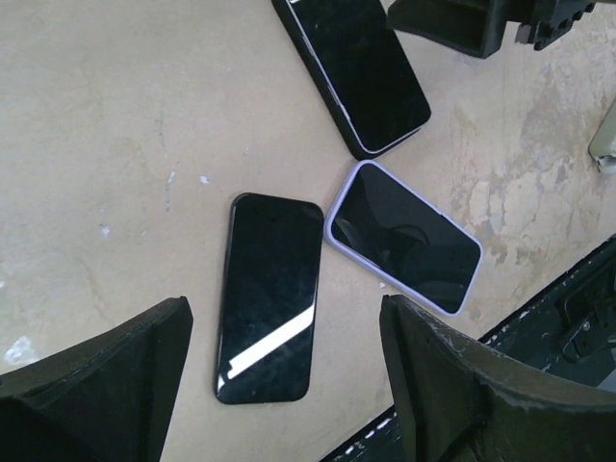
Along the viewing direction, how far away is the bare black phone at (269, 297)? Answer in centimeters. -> 29.4 cm
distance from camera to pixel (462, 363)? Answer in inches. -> 3.3 in
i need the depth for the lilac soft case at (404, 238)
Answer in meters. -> 0.337 m
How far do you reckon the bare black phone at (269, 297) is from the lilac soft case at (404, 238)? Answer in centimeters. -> 12.1 cm
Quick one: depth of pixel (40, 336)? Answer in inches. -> 9.6 in
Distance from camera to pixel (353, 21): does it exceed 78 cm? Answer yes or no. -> No
